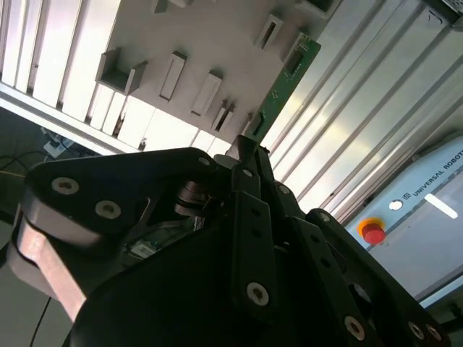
Prompt: How wide is the red button, for grasping purposes?
Response: roughly 2.7 cm

Prompt: So which is further, the red button or the green board?
Response: The red button, I'd say.

